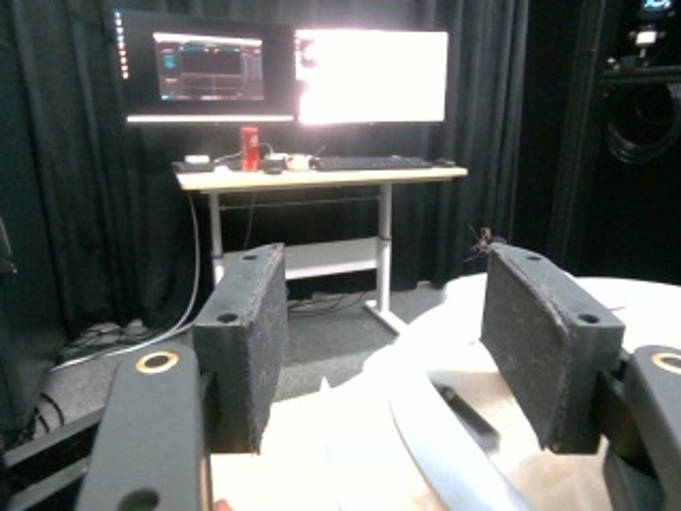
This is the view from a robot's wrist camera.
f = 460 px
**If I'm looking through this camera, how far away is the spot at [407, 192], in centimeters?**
228.9 cm.

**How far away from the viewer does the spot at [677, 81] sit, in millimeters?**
1188 mm.

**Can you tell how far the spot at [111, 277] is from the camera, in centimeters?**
194.3 cm.

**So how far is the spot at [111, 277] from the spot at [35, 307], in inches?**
17.5 in.

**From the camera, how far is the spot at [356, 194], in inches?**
81.5 in.

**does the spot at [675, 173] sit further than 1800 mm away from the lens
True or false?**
False.

